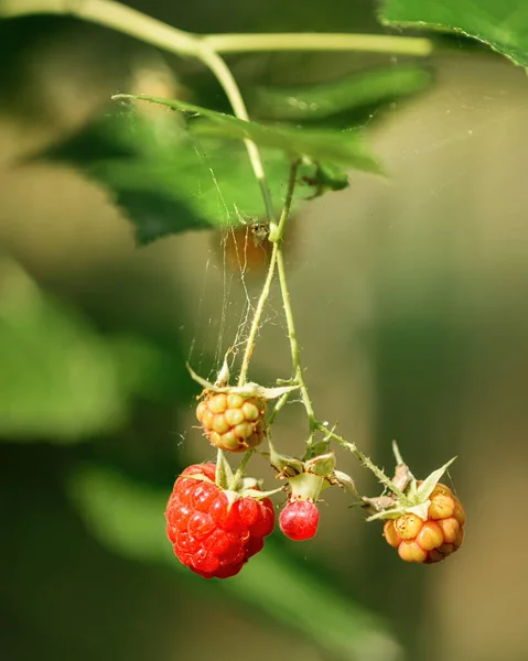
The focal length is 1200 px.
The distance between the lens and the unripe green raspberry located at (429,530) is 17.2 cm.
The additional distance from the camera to the point at (246,183), beyond the point at (476,7), is 3.4 cm.
distance from the ripe red raspberry located at (215,524) to the point at (246,183) is roughly 8.8 cm
By my estimate, the point at (264,524) is 17.6 cm from the camera.
